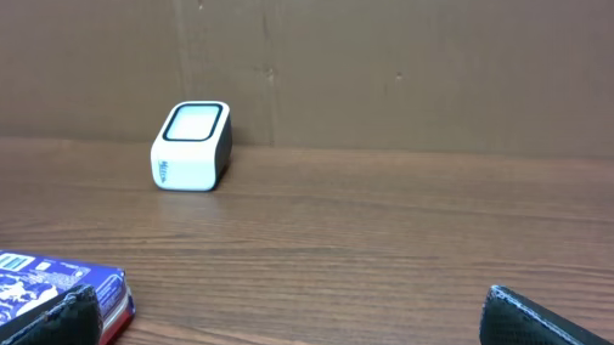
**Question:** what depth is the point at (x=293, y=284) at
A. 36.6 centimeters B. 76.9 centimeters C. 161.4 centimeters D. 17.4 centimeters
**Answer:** A

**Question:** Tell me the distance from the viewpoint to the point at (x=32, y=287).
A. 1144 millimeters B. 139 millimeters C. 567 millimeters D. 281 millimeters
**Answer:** D

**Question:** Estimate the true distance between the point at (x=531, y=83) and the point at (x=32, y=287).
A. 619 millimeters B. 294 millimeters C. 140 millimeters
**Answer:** A

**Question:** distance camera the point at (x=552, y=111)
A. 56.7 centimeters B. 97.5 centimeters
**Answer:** A

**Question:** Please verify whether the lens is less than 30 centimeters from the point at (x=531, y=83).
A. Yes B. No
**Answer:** B

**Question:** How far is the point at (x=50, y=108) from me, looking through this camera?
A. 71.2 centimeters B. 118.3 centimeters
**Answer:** A

